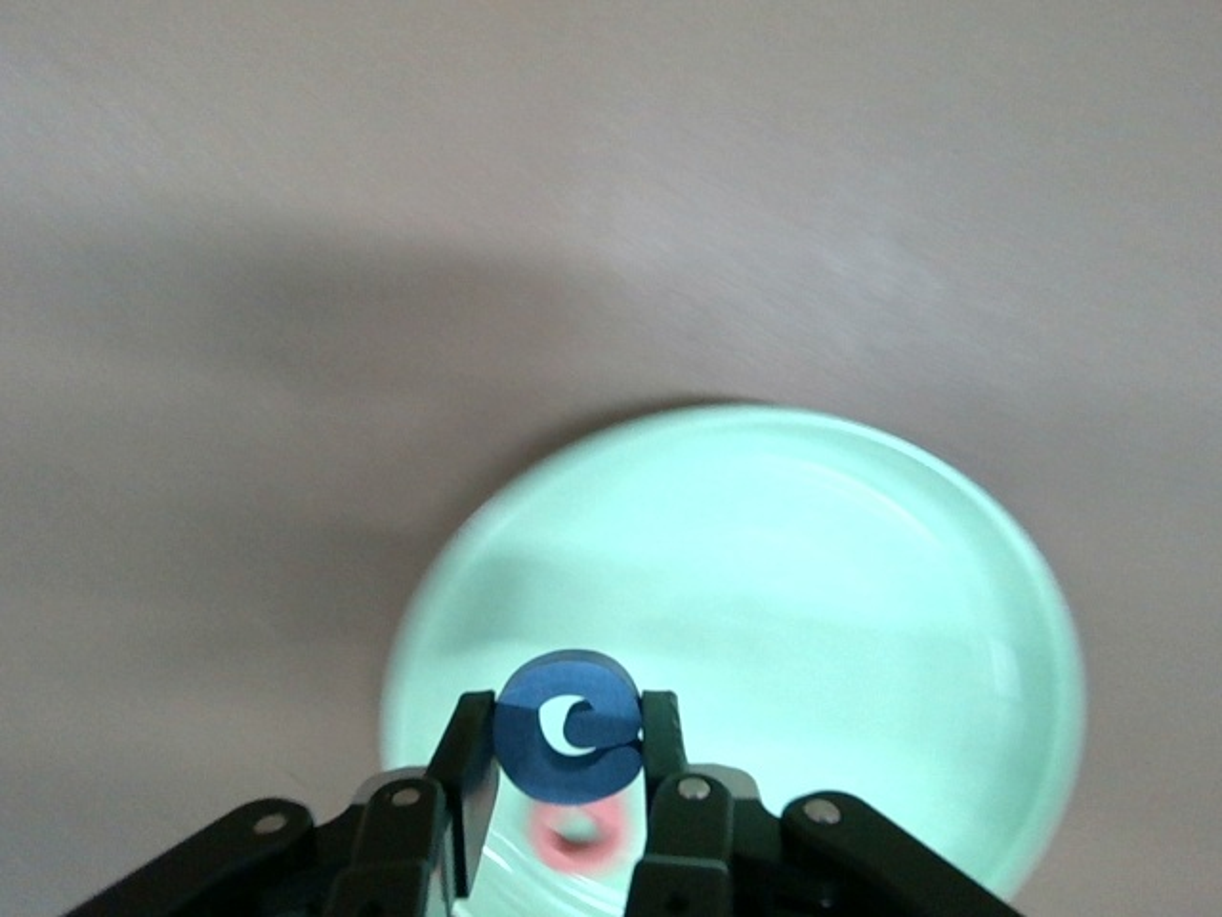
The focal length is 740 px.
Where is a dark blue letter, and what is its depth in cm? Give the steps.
Position in the image: (568, 726)
Opposite edges: (568, 650), (568, 803)
Size in pixels = 803 - 650 = 153 px
True size ≈ 3.0 cm
Depth = focal length × true size / size in pixels = 740 × 3.0 / 153 = 14.5 cm
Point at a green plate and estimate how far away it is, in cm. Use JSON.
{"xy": [858, 612], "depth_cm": 22.6}
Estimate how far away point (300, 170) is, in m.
0.20
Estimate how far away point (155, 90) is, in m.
0.19
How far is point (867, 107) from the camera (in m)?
0.20
